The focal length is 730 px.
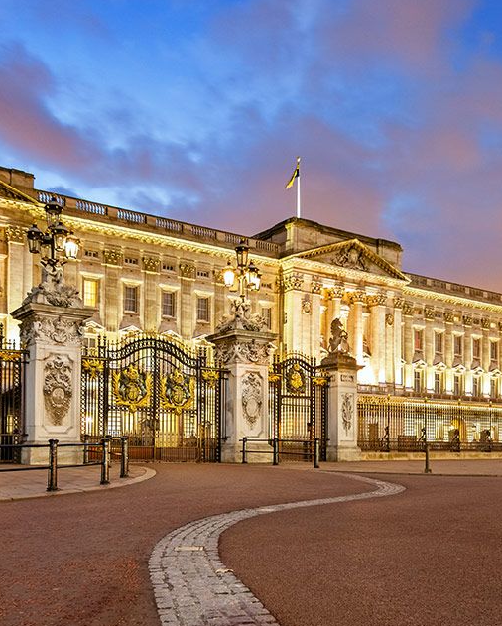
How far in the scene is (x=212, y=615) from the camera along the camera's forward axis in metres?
5.01

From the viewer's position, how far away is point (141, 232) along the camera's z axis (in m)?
52.8

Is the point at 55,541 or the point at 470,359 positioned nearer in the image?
the point at 55,541

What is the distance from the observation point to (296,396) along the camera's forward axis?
2508cm

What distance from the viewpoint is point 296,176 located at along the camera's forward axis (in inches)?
2238

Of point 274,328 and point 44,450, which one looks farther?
point 274,328

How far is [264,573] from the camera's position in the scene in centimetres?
641

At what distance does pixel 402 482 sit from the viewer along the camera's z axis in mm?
17425

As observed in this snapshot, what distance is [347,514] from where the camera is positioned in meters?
10.6

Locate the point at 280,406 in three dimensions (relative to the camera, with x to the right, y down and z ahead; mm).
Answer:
(946, 3067, 24205)

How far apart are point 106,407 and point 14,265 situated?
26997mm

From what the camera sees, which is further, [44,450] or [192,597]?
[44,450]

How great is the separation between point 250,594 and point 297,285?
54695 mm

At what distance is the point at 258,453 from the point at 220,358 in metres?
3.25

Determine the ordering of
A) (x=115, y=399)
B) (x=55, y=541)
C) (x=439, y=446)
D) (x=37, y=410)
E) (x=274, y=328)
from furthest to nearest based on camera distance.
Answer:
(x=274, y=328) → (x=439, y=446) → (x=115, y=399) → (x=37, y=410) → (x=55, y=541)

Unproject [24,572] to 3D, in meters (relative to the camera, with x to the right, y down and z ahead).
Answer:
(-1.94, 2.22, 6.17)

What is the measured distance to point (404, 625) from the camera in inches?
194

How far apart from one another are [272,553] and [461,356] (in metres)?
72.6

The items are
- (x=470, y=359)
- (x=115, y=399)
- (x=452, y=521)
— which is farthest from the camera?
(x=470, y=359)

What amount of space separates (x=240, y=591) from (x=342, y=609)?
2.78 ft

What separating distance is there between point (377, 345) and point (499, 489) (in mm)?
49458

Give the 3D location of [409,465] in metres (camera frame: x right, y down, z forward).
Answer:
(5.56, 5.38, 26.28)

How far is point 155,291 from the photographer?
53666mm
